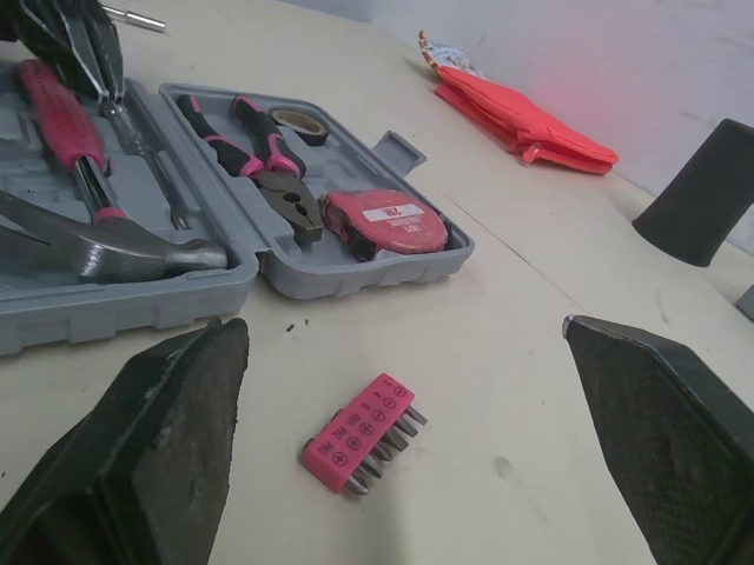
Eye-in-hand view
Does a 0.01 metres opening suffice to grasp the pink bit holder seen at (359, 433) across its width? No
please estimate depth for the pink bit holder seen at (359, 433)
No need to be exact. 15 centimetres
